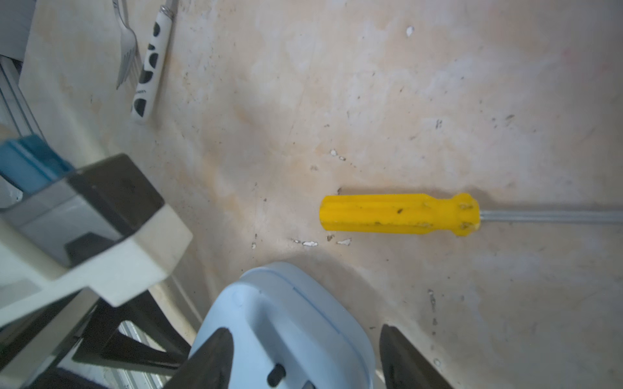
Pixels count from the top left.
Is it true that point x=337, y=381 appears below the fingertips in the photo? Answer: yes
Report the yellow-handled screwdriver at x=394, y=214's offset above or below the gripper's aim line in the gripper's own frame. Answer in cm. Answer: up 4.0
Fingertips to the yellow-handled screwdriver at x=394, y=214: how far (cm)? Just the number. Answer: 6.1
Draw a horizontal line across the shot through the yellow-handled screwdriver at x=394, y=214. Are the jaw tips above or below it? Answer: below
